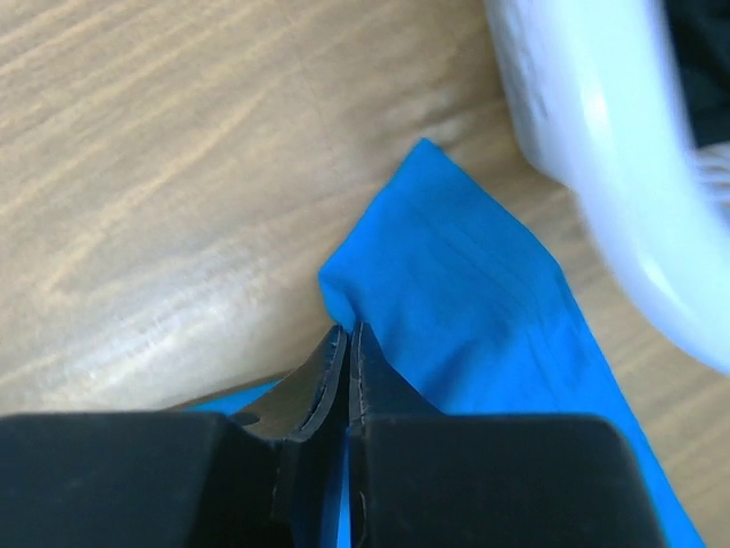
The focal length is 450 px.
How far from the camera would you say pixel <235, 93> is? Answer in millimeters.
146

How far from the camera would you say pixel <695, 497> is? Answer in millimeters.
170

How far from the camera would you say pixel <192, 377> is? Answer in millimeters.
153

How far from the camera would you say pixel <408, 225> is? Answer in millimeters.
153

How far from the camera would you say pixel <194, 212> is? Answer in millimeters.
149

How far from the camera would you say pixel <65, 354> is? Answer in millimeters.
150

